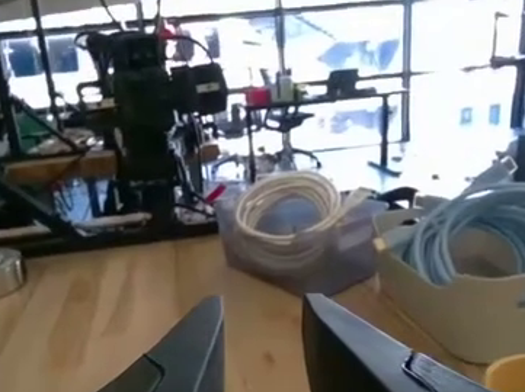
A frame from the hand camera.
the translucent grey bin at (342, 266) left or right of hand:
right
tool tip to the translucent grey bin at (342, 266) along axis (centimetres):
39.4
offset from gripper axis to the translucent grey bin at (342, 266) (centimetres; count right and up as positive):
11.7, -16.0
